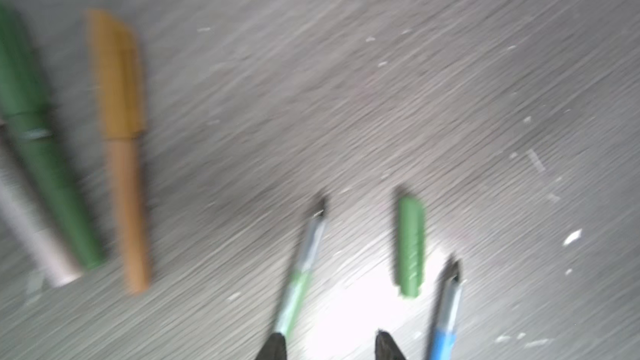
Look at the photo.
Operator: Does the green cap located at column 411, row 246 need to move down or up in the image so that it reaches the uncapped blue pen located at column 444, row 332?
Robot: down
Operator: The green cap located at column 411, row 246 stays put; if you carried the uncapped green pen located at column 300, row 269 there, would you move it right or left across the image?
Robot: right
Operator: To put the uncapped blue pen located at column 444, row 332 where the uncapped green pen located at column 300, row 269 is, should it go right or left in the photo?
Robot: left
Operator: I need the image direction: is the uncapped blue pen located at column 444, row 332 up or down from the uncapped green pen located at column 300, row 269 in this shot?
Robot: down
